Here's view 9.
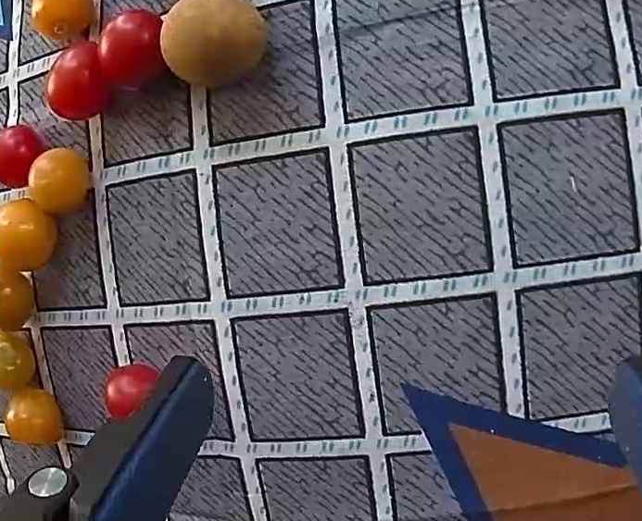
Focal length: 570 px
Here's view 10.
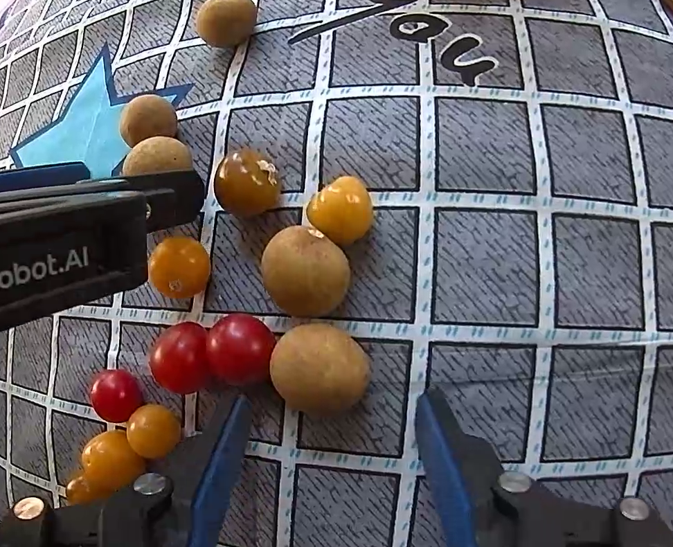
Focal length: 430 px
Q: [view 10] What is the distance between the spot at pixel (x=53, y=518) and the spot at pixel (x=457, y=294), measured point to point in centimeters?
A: 12.5 cm
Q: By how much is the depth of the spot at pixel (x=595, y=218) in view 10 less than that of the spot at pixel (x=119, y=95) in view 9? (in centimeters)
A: 4.4 cm
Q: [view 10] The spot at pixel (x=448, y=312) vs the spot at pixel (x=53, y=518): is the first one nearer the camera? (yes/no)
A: no
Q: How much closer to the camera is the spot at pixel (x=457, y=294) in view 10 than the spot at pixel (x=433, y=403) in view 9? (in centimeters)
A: 2.1 cm
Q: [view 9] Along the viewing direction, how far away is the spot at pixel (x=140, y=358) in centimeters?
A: 17.5 cm
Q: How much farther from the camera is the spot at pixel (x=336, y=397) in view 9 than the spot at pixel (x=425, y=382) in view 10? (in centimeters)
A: 3.2 cm
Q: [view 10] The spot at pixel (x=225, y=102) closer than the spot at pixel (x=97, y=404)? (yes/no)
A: no
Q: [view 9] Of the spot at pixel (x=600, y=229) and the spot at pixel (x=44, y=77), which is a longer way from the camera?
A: the spot at pixel (x=44, y=77)
